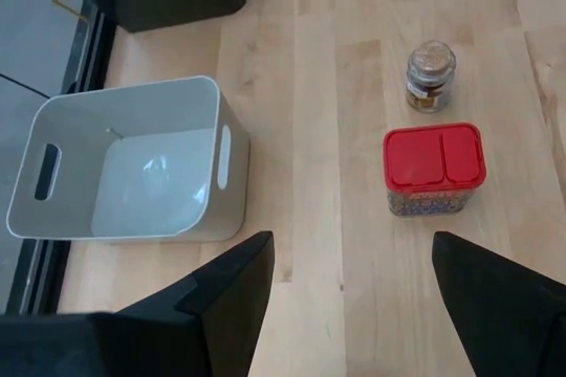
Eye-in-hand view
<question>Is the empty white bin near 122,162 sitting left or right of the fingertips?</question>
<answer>left</answer>
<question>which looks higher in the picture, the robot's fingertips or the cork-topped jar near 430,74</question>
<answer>the cork-topped jar near 430,74</answer>
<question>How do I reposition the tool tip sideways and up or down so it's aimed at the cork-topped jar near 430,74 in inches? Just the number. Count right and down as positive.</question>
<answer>3.0, -2.0</answer>
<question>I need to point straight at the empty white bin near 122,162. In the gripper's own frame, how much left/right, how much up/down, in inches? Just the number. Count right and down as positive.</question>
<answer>-9.3, 1.7</answer>
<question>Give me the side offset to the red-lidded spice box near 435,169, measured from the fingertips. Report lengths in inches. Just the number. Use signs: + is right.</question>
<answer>2.5</answer>
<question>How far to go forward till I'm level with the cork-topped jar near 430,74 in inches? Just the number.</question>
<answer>7.8</answer>
